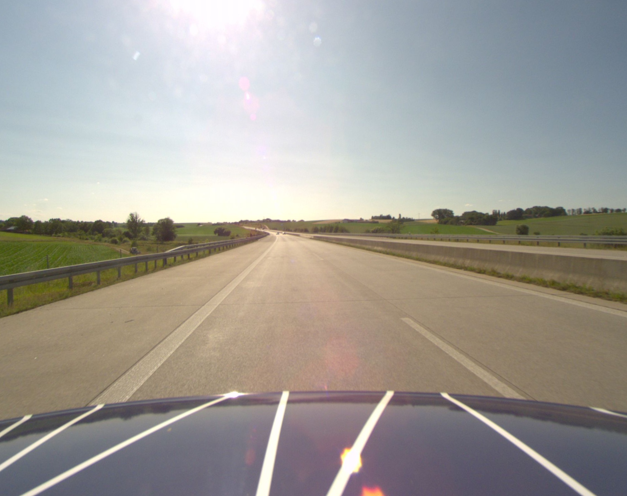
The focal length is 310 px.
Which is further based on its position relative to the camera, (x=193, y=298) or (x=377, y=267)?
(x=377, y=267)

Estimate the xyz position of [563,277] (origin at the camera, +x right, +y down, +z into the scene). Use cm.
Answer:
(602, 72, 816)

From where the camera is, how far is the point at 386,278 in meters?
10.9

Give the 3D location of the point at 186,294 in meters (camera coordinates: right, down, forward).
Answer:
(-3.67, 1.32, 8.56)

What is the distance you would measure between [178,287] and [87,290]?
2.62 meters

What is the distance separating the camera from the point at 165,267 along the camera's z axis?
53.4ft

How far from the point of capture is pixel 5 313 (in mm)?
6142

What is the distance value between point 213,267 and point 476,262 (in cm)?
1168

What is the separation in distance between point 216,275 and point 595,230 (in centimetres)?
7537

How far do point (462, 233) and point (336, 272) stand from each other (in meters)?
34.9

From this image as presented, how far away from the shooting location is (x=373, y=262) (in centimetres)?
1584

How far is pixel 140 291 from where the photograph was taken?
359 inches

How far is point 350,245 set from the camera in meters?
31.8

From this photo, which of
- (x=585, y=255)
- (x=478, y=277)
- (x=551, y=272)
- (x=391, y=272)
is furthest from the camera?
(x=585, y=255)

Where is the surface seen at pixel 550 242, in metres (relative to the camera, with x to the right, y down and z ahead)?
(18.49, -0.49, 26.19)

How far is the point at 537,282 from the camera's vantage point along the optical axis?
8.76 m

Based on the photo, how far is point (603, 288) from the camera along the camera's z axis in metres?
7.13

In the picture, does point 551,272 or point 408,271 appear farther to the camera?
point 408,271

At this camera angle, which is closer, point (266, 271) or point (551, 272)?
point (551, 272)

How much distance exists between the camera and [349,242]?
33681 mm

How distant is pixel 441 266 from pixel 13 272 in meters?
70.6

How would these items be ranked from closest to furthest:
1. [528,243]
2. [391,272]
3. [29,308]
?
[29,308] < [391,272] < [528,243]

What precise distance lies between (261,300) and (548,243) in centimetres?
3030
